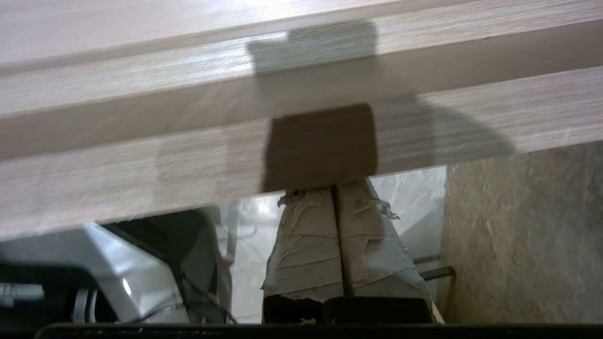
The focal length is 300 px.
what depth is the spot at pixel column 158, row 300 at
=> Estimated at 42.4 centimeters.
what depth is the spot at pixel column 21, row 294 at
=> Estimated at 38.7 centimeters.
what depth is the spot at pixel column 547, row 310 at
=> Estimated at 41.9 centimeters.
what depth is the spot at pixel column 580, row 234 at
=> Estimated at 33.9 centimeters.
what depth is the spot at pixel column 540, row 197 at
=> Estimated at 38.7 centimeters.
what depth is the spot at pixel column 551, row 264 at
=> Estimated at 39.2 centimeters.
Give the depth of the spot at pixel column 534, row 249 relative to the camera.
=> The spot at pixel column 534, row 249 sits about 41.9 centimeters away.
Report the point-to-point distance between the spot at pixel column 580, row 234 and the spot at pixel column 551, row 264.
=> Just about 7.3 centimeters.
